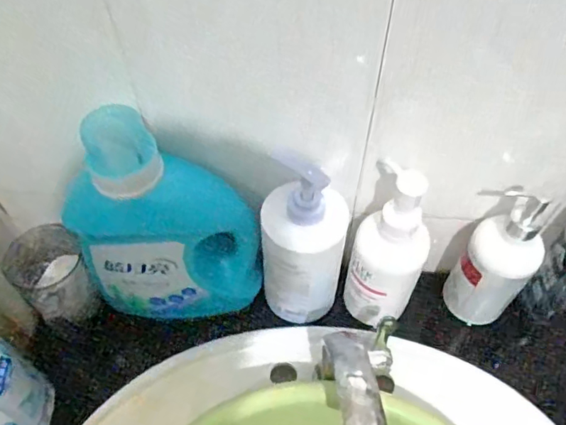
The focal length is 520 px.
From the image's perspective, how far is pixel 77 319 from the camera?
0.548m

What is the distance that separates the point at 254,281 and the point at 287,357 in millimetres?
90

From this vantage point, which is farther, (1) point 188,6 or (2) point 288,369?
(2) point 288,369

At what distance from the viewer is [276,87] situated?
48.2cm

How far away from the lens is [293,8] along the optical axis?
18.25 inches

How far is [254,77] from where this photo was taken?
468 millimetres

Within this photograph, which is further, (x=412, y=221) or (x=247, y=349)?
(x=247, y=349)

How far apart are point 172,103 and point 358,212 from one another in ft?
0.721

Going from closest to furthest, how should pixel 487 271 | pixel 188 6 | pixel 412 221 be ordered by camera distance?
pixel 188 6 < pixel 412 221 < pixel 487 271

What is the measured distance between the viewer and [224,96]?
460 mm

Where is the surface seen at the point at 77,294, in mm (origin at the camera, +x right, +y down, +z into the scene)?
(-215, 86, 541)

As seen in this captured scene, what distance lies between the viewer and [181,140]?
18.08 inches

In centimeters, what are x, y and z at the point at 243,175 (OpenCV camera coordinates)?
(-3.8, -3.6, 49.5)

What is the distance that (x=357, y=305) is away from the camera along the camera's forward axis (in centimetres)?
56.0

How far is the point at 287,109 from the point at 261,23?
0.080 metres

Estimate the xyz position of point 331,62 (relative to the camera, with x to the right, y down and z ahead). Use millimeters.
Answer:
(46, -142, 492)

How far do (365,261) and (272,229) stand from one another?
0.320 ft

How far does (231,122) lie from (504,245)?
0.286m

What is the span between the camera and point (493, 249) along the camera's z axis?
1.665 ft

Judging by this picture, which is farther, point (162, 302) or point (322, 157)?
point (162, 302)

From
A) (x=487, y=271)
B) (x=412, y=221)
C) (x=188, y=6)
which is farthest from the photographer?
(x=487, y=271)

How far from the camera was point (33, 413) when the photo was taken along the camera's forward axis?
1.674ft

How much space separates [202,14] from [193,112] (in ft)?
0.266
